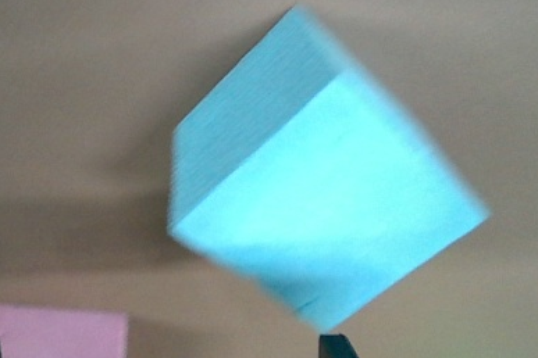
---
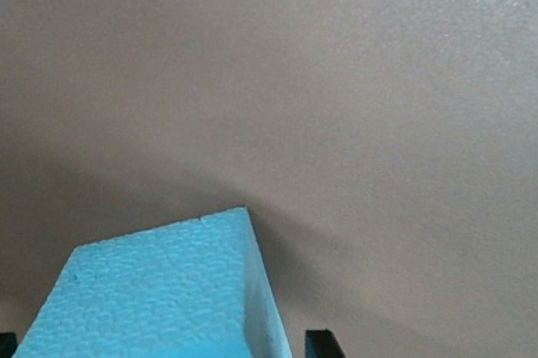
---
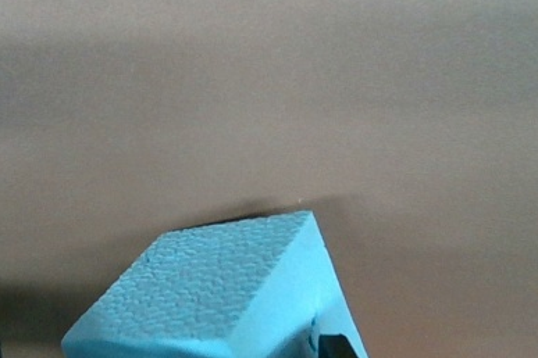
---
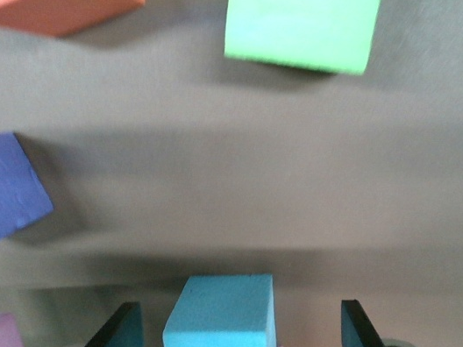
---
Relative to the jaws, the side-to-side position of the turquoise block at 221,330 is 0.012 metres left.
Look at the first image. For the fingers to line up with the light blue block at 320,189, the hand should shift 0.040 metres right.
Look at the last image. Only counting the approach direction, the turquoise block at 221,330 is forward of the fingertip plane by 0.013 metres.
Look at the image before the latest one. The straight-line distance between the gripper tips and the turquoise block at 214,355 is 0.042 metres.
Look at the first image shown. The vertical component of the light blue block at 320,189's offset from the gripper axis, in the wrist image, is 0.054 metres up.
